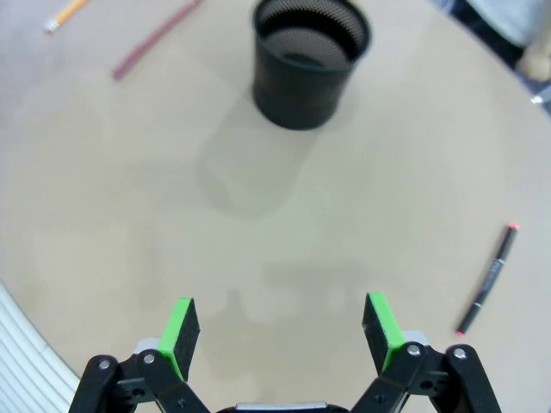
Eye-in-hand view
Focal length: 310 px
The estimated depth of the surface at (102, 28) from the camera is 27.7 cm.
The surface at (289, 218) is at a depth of 26.2 cm.
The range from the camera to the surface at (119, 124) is 26.4 cm.
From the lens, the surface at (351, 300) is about 25.5 cm away.
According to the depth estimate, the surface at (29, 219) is 24.7 cm from the camera.
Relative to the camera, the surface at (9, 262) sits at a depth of 24.0 cm.
